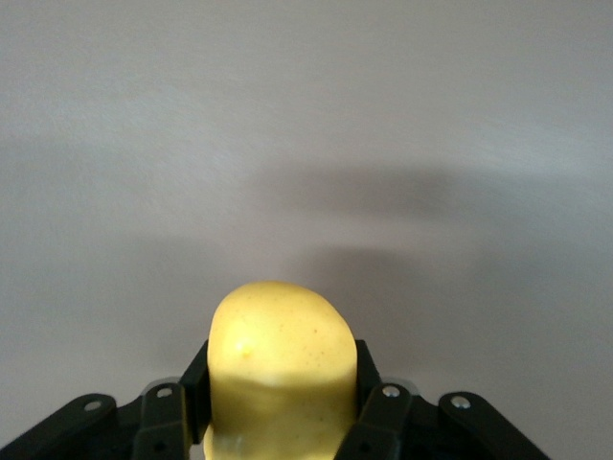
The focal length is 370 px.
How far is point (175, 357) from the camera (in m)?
0.256
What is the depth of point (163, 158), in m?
0.232
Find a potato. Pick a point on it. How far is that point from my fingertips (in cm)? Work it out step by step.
Where the fingertips would meet: pixel (286, 374), depth ≈ 16.4 cm
Potato: pixel (283, 356), depth ≈ 12.4 cm
Ahead = object depth - fingertip depth = 12.4 - 16.4 = -4.0 cm
Right of the fingertips ≈ 0.2 cm
Down from the fingertips ≈ -2.1 cm
Straight-line distance = sqrt(ahead^2 + right^2 + down^2) = sqrt((-4.0)^2 + 0.2^2 + (-2.1)^2) = 4.5 cm
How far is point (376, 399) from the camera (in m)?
0.111
